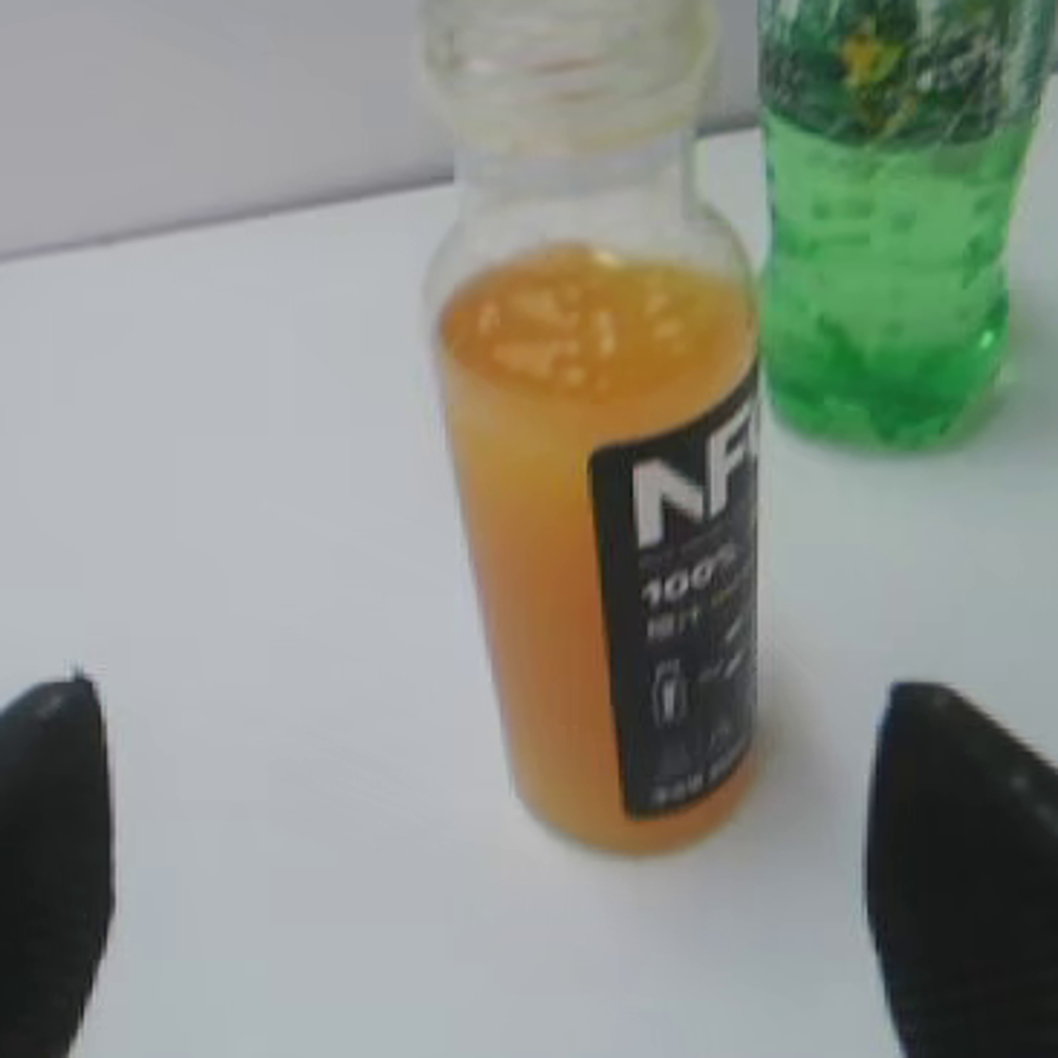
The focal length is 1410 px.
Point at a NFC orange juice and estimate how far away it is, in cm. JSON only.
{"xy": [599, 371], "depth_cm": 21.2}
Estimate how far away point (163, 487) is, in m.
0.377
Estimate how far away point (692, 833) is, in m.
0.284
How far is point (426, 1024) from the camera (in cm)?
26.0
